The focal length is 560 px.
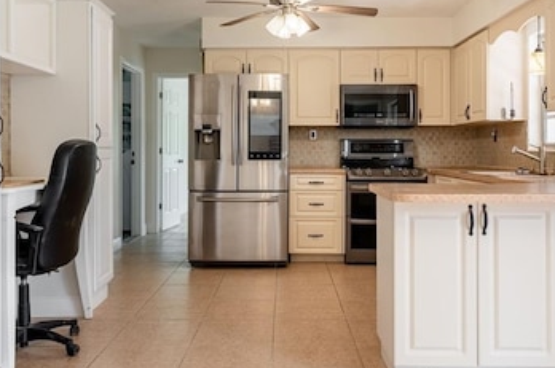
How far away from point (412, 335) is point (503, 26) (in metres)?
2.75

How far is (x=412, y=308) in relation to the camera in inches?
96.7

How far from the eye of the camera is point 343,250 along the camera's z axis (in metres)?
5.28

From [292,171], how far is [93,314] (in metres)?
2.39

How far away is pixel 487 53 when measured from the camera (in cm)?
446

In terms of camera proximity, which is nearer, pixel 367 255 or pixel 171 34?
pixel 367 255

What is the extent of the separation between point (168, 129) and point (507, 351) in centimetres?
572

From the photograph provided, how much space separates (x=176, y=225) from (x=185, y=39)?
106 inches

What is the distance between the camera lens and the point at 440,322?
246cm

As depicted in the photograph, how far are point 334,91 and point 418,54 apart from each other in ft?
2.99

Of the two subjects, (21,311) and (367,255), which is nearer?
(21,311)

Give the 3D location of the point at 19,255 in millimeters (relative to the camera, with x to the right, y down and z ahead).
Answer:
(-1256, 346, 2752)

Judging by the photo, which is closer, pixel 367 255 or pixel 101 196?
pixel 101 196

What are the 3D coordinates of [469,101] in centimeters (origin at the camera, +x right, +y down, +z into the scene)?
(171, -74, 487)

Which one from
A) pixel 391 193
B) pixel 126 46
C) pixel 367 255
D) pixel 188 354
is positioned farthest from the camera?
pixel 126 46

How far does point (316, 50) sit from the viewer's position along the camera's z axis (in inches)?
213

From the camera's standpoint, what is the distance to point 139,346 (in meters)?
3.01

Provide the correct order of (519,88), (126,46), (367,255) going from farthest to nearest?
(126,46), (367,255), (519,88)

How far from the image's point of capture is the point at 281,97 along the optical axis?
16.7ft

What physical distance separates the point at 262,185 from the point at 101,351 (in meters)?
2.44

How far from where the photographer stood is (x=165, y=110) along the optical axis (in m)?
7.25

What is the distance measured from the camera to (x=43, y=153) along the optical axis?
352 cm

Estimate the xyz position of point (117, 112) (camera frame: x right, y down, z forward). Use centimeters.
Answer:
(-171, -77, 590)
